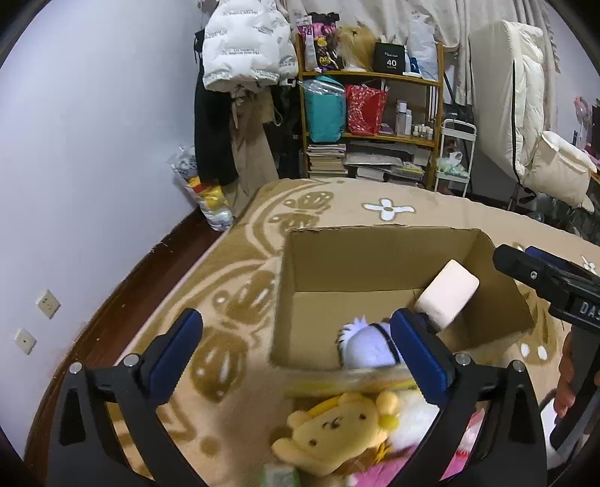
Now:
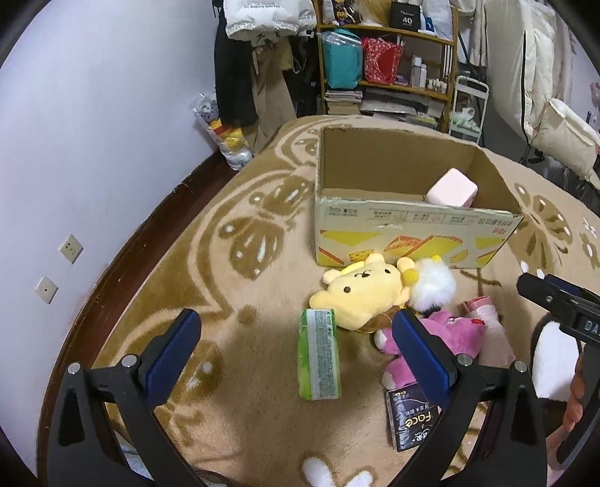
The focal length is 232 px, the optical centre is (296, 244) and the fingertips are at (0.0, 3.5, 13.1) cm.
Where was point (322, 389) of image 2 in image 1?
out of view
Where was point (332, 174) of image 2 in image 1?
[304, 279]
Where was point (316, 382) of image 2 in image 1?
out of view
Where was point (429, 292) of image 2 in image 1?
[411, 433]
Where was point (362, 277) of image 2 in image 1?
[331, 429]
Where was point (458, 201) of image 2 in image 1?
[457, 307]
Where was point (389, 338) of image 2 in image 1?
[359, 482]
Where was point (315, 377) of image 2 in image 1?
out of view
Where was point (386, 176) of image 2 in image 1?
[370, 277]
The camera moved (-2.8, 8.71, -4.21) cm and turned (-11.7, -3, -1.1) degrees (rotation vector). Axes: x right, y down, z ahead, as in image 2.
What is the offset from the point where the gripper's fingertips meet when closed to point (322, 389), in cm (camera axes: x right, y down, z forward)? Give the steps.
Same point in image 1: out of view, so can't triangulate
Depth ~ 14.1 cm
Right of the camera ~ 1.8 cm
Down from the camera ~ 10.4 cm
Offset = (right, down, depth) - fingertips = (1.8, 10.4, 14.1) - (0.0, 3.5, 13.1) = (1.8, 6.9, 1.0) cm
Between the fingers? no
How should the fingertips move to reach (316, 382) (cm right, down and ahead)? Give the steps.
Same point in image 1: out of view, so can't triangulate
Depth ~ 14.5 cm
Right of the camera ~ 1.4 cm
Down from the camera ~ 9.9 cm
Offset = (right, down, depth) - fingertips = (1.4, 9.9, 14.5) - (0.0, 3.5, 13.1) = (1.4, 6.4, 1.4) cm
Between the fingers? no
